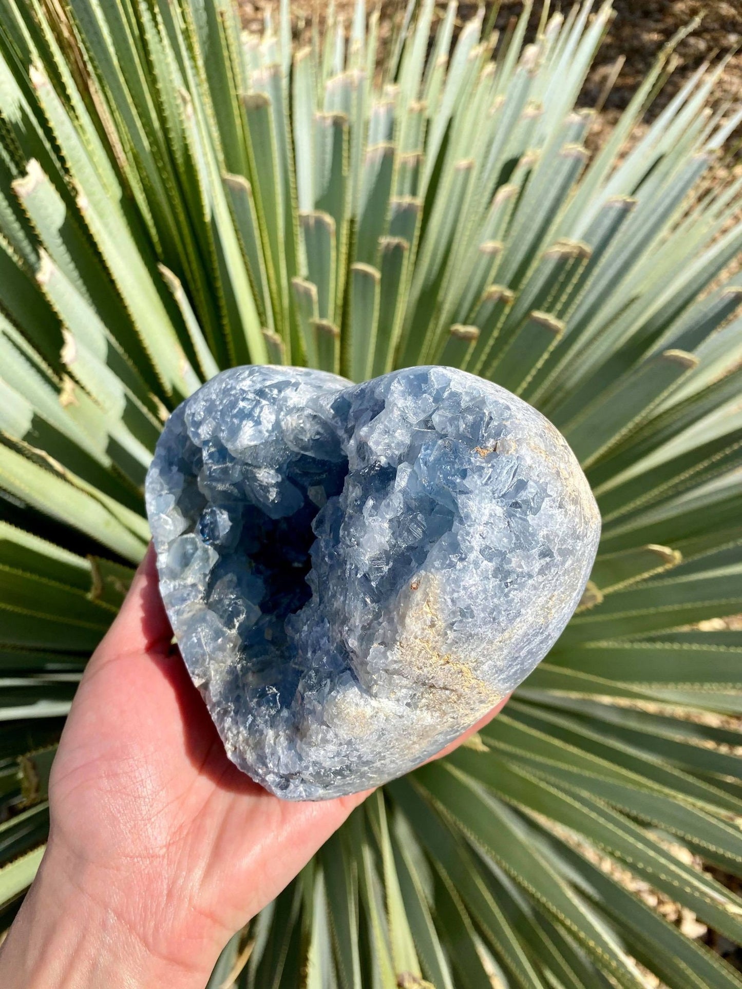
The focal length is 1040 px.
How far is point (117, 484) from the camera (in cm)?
35.0
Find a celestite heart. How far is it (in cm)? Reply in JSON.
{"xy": [360, 564], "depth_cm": 25.1}
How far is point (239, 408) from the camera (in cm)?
27.3
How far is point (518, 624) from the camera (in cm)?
24.1
